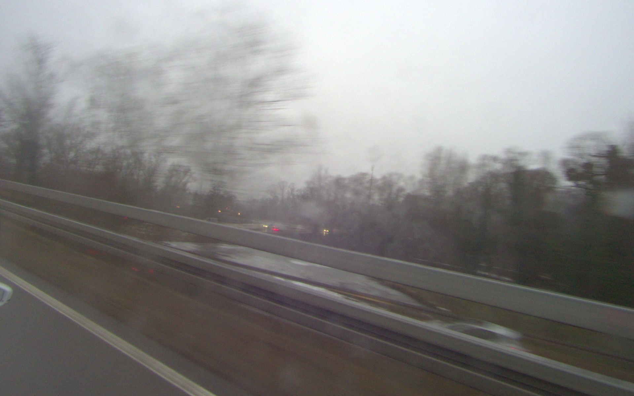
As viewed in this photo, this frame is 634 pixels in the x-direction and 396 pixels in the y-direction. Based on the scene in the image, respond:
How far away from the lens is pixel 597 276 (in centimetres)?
3288

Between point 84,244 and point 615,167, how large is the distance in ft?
150

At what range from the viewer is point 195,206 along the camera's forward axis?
34.8ft

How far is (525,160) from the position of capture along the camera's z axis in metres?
42.3

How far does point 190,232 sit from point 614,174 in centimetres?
4036

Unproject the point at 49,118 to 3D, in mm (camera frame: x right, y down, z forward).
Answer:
(-14194, -4484, 17192)

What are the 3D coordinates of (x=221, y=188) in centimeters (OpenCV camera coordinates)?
(-310, -56, 1045)

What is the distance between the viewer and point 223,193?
10.4 meters

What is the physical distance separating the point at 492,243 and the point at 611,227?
18.0 m

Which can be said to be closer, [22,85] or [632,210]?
[22,85]

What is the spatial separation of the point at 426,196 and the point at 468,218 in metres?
9.91

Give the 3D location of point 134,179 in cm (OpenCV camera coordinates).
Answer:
(-706, -100, 1249)

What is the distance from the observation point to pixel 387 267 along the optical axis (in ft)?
201

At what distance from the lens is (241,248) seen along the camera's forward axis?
3.77 metres

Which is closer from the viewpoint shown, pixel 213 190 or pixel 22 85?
pixel 213 190

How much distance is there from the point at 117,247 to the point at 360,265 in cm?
6419

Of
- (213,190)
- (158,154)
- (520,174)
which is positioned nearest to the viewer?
(213,190)

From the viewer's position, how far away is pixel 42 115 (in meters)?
17.0

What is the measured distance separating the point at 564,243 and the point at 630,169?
15.0 meters

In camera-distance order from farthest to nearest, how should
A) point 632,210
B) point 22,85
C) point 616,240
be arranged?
point 616,240
point 632,210
point 22,85

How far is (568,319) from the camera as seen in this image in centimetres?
3244

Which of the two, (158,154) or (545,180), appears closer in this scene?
(158,154)

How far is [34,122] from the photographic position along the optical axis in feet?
54.6
